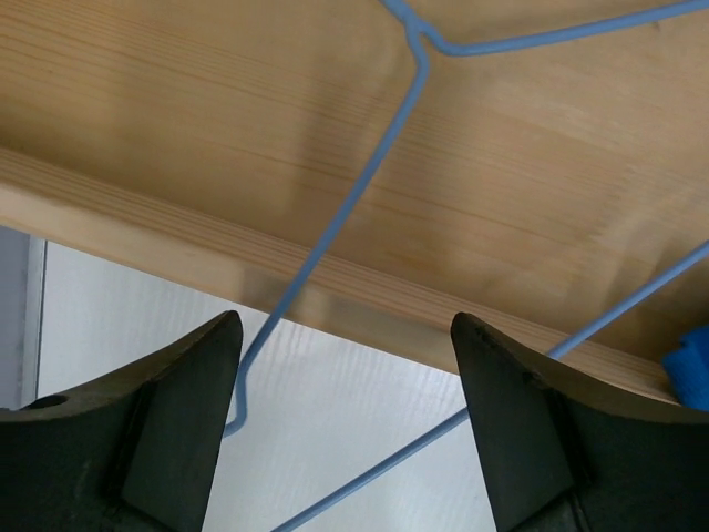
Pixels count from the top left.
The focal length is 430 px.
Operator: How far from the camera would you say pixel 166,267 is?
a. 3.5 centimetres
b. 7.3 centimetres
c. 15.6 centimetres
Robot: c. 15.6 centimetres
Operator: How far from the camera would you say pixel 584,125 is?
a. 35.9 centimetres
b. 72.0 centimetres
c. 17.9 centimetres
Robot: c. 17.9 centimetres
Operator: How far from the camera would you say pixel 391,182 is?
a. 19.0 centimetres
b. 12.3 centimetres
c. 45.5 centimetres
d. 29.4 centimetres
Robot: a. 19.0 centimetres
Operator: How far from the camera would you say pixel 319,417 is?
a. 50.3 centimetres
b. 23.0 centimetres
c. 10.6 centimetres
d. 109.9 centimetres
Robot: b. 23.0 centimetres
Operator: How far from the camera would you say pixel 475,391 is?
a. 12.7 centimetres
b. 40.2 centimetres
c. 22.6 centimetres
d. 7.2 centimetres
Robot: a. 12.7 centimetres
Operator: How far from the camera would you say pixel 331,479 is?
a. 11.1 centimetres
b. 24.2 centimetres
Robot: b. 24.2 centimetres
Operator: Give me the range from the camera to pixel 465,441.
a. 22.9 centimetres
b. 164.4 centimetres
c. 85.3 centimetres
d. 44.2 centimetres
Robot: a. 22.9 centimetres
